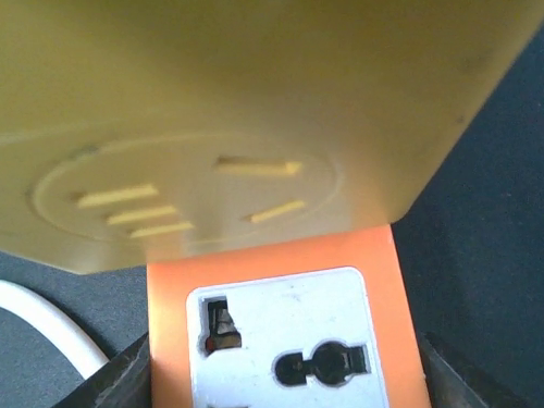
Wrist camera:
[request] From the spot at (x=281, y=292), how far is the spot at (x=54, y=391) (centimeters)? Format: JSON
[reply] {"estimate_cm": 7.3}
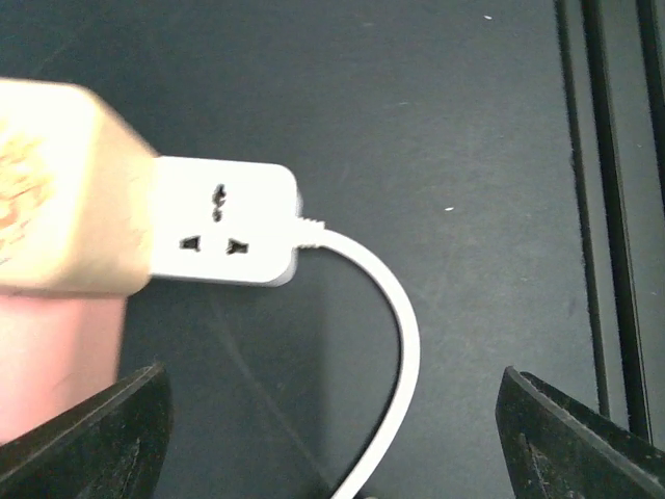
[request] From the spot at (x=294, y=267), how far is the spot at (x=521, y=366) (centimeters)? Format: JSON
[reply] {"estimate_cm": 11.6}
